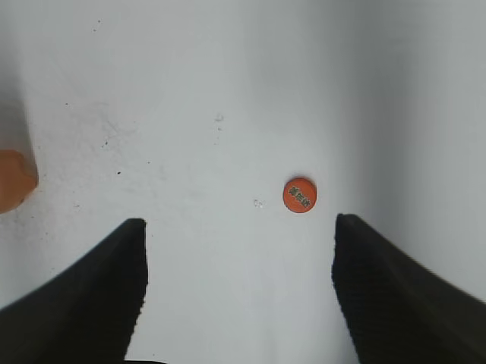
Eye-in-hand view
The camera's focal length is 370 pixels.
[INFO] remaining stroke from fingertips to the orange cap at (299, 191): 18.4 cm
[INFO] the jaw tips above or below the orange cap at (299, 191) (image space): below
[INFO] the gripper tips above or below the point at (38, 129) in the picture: below
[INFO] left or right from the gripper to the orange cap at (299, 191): right
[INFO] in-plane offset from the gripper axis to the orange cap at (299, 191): 5.4 cm to the right, then 7.9 cm down
